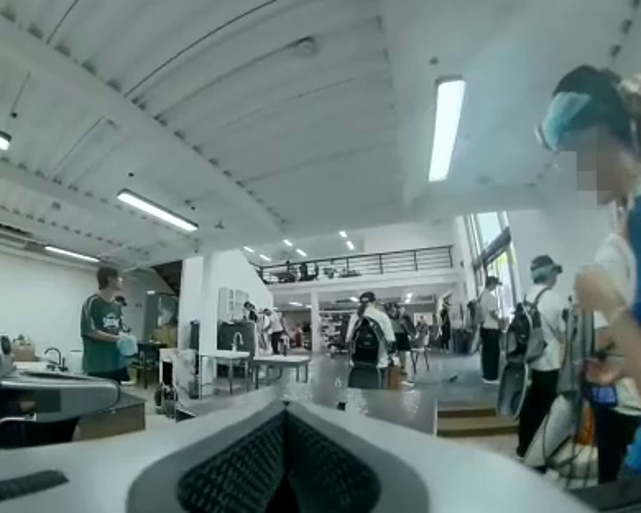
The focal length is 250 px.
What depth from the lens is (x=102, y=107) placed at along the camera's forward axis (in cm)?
133.7

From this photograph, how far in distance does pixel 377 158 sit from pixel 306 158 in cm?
73.5

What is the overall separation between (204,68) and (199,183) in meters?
1.56

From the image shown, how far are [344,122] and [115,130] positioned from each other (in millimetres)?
2055

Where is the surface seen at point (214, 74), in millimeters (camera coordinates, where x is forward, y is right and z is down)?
(1472, -696, -1305)

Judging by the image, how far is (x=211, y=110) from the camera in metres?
1.78

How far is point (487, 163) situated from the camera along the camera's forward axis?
2572mm

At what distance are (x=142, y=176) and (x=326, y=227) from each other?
101.16 inches

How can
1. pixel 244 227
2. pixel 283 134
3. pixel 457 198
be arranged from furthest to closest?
pixel 244 227
pixel 457 198
pixel 283 134

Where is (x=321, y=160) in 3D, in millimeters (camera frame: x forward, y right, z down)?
(2577, 22, -1013)

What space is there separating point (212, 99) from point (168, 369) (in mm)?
4092

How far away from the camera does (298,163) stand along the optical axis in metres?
2.60

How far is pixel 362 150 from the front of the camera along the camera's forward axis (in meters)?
2.44

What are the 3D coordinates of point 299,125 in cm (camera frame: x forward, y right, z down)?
(208.3, -15.7, -115.0)

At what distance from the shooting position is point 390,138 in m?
2.29

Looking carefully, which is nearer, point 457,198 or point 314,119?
point 314,119

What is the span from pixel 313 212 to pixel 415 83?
2.32 meters

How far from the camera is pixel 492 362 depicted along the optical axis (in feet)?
10.16

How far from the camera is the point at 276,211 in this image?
3615mm

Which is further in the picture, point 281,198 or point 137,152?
point 281,198

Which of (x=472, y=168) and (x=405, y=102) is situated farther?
(x=472, y=168)

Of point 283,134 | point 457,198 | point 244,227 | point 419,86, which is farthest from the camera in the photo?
point 244,227

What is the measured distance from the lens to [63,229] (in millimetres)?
3203
